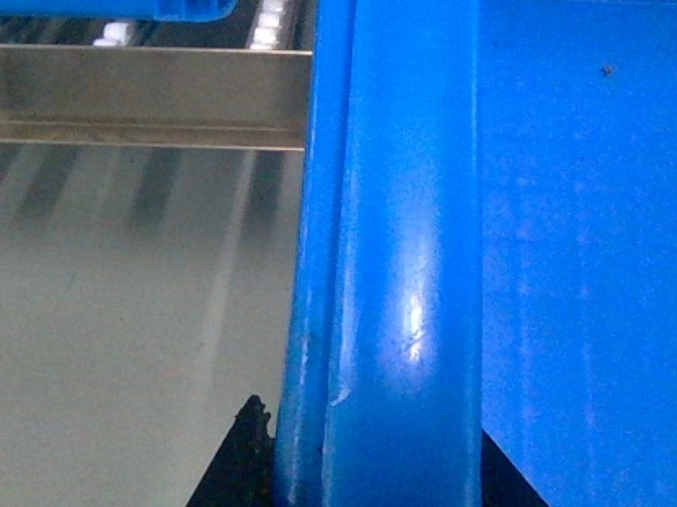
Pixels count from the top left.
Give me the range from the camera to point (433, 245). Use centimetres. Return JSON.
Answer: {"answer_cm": 7.3}
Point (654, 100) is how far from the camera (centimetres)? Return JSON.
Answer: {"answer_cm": 27.4}
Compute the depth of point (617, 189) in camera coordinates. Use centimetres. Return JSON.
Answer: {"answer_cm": 25.7}
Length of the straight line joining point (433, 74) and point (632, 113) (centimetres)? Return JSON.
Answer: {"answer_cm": 22.1}
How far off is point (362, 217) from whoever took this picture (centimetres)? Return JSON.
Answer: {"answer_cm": 7.5}
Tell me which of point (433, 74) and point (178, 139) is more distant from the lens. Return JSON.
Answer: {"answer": "point (178, 139)"}
